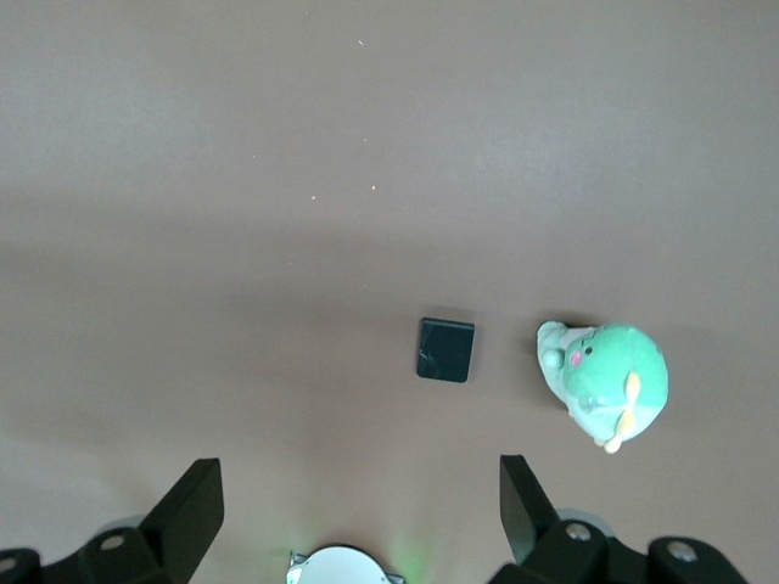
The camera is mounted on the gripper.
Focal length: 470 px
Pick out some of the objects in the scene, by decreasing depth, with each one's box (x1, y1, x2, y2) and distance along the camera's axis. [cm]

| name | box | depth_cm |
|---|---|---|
| black square box | [417, 318, 475, 383] | 64.7 |
| green plush toy | [538, 321, 668, 454] | 46.1 |

